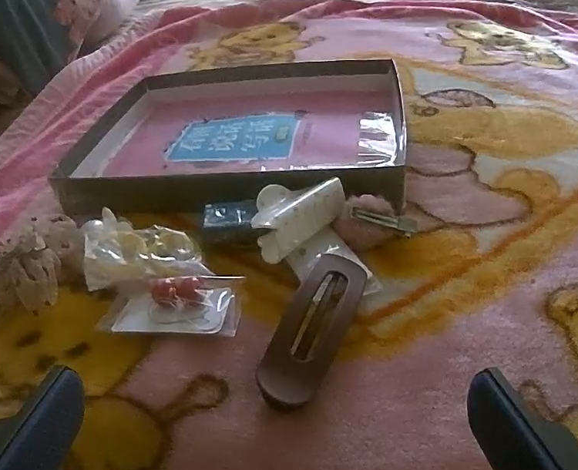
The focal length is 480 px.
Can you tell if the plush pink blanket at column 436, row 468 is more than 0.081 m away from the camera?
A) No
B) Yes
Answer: B) Yes
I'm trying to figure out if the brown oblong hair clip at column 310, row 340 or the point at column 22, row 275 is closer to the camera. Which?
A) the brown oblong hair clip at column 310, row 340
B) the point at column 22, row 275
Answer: A) the brown oblong hair clip at column 310, row 340
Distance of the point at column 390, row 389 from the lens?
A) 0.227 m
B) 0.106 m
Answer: A) 0.227 m
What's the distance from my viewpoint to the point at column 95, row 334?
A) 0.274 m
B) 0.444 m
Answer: A) 0.274 m
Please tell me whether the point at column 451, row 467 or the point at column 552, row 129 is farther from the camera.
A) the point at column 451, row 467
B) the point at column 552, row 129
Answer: B) the point at column 552, row 129
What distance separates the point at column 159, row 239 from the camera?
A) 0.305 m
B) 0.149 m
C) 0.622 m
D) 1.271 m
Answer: A) 0.305 m
